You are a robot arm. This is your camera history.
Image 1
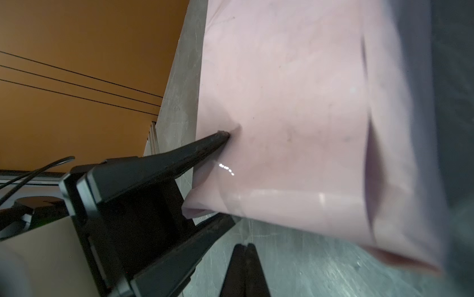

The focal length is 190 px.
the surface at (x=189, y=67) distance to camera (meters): 0.450
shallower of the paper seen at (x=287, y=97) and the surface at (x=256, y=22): paper seen at (x=287, y=97)
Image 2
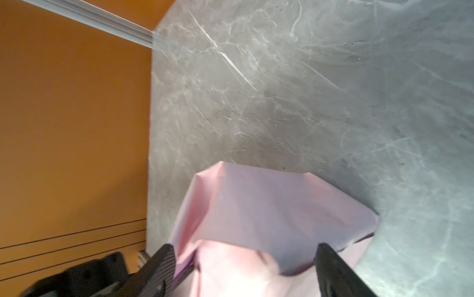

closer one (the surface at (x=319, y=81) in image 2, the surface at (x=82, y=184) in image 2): surface at (x=319, y=81) in image 2
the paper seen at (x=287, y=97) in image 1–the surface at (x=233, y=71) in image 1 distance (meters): 0.057
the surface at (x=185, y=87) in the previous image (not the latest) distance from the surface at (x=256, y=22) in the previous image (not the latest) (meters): 0.388
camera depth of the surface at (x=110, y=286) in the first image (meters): 0.116
